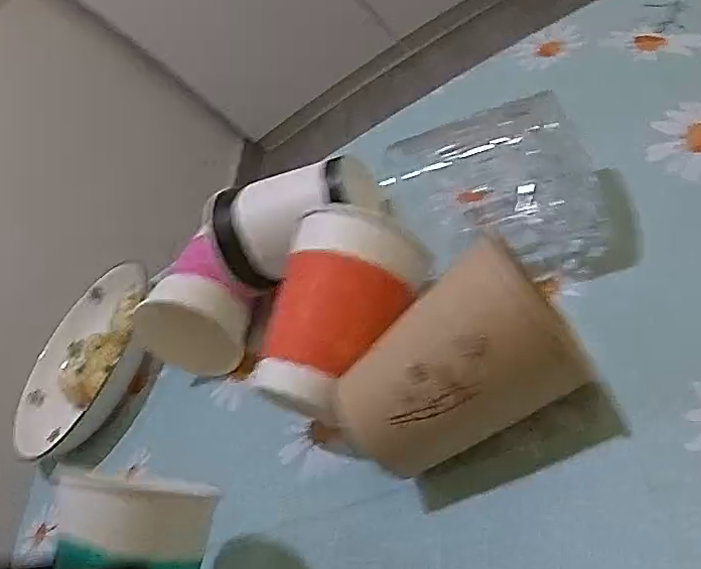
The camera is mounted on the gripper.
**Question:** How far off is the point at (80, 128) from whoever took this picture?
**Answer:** 1.21 m

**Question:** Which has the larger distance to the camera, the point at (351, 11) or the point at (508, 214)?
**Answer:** The point at (351, 11)

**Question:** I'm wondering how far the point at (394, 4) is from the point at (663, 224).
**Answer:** 1.37 m

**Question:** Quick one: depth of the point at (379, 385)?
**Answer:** 0.23 m

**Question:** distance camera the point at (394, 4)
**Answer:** 1.44 m

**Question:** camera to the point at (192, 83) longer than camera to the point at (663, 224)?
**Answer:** Yep

